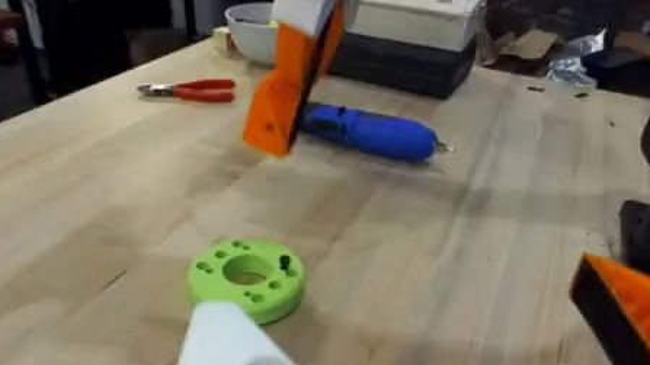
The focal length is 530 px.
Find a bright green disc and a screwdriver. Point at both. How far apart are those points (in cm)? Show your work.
Bright green disc: pixel (246, 272), depth ≈ 43.0 cm
Screwdriver: pixel (391, 137), depth ≈ 59.6 cm
Gap across the image ≈ 19.8 cm
Depth gap = 59.6 - 43.0 = 16.6 cm
Total distance = √(gap across the image² + depth gap²) = √(19.8² + 16.6²) = 25.8 cm
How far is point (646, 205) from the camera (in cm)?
55.2
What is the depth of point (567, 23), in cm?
158.2
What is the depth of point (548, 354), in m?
0.388
